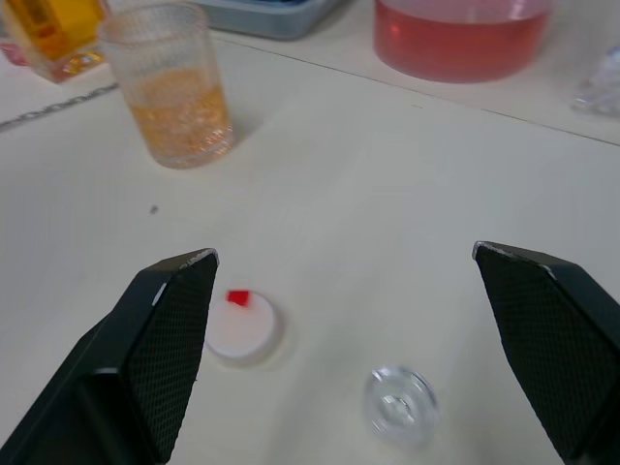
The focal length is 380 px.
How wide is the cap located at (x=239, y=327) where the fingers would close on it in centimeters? 3.4 centimetres
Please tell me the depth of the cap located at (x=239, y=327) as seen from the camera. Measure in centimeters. 18.4 centimetres
